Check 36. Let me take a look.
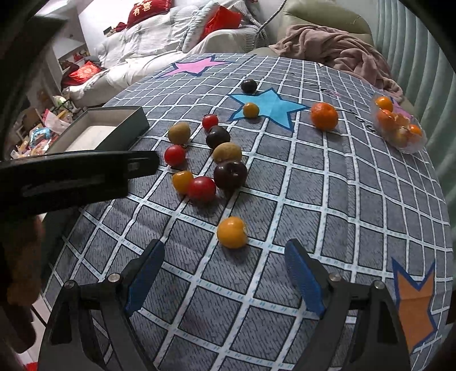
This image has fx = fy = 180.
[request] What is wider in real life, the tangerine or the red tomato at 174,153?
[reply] tangerine
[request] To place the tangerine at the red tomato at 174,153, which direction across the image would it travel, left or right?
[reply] left
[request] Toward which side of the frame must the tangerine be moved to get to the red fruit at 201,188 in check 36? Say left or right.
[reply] left
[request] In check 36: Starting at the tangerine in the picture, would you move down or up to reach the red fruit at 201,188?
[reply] down
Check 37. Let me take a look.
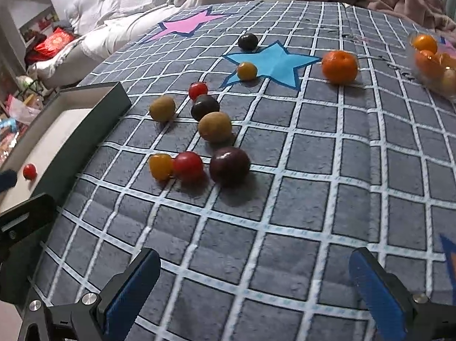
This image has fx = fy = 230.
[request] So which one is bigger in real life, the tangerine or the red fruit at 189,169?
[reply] tangerine
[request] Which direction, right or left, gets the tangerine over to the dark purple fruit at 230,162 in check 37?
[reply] left
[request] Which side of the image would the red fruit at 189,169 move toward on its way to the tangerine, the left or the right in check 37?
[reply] right
